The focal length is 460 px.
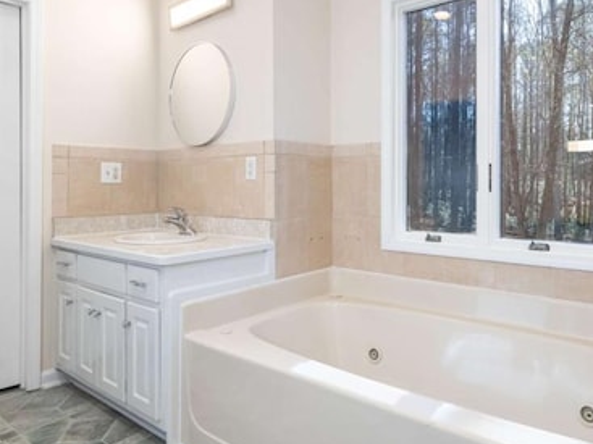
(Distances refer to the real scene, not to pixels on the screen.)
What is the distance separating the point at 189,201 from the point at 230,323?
933 millimetres

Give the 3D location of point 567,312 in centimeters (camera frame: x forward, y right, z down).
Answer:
(174, 107, 35)

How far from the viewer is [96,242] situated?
2347mm

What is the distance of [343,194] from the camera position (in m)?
2.49

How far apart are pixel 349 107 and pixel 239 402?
153 centimetres

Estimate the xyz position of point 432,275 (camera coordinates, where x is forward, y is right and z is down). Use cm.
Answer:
(216, 66, 25)

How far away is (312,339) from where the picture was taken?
2266 mm

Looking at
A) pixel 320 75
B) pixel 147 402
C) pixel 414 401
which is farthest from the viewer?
pixel 320 75

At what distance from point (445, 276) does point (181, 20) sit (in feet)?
6.69

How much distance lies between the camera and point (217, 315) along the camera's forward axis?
203 cm

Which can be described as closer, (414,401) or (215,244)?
(414,401)

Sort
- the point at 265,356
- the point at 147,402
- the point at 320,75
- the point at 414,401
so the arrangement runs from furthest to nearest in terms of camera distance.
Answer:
the point at 320,75
the point at 147,402
the point at 265,356
the point at 414,401

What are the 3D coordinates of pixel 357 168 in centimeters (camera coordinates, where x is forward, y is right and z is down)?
(241, 34, -29)

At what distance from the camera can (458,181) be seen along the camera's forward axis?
2125 mm

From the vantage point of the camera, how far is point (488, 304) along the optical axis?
6.43 feet

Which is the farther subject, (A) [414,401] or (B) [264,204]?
(B) [264,204]

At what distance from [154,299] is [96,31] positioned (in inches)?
65.0

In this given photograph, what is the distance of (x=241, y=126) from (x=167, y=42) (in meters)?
0.91

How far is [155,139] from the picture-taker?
116 inches

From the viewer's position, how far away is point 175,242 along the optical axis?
230cm

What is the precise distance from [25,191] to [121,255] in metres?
0.83

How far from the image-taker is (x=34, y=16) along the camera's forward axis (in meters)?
2.38
